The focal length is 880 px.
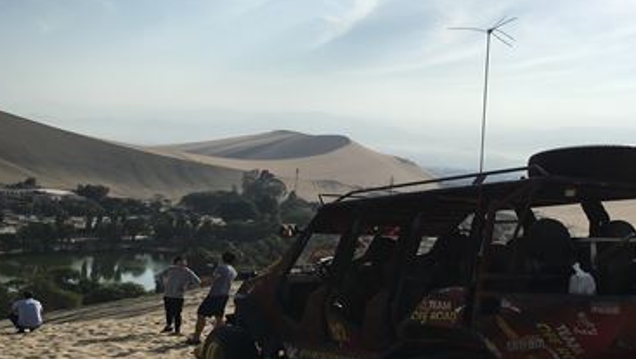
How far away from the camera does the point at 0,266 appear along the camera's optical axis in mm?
73593

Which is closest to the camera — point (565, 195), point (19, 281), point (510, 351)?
point (510, 351)

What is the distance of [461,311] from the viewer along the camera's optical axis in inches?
235

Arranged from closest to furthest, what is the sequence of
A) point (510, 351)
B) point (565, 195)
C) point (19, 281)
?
point (510, 351) → point (565, 195) → point (19, 281)

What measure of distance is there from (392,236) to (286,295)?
114 cm

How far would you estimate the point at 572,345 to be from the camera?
17.7 ft

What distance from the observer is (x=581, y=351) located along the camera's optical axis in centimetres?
537

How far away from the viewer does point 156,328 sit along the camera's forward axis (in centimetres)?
1567

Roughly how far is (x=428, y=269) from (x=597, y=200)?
1422 mm

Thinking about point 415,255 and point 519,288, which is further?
point 415,255

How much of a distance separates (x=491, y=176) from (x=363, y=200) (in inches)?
59.8

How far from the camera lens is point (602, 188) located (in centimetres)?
634

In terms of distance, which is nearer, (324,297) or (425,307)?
(425,307)

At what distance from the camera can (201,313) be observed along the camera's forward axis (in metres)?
12.8

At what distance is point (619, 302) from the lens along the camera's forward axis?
5281 millimetres

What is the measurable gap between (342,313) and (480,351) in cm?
173

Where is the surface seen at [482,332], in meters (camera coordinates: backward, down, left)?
(-5.79, 1.00, -1.08)

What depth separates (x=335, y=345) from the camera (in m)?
7.46

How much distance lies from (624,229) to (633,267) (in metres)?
0.60

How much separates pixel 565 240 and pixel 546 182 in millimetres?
475

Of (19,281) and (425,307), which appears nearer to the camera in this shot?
(425,307)

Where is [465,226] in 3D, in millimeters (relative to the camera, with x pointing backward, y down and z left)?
(-7606, 405, -1265)

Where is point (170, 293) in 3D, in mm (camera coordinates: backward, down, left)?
(-14647, 1927, 2481)
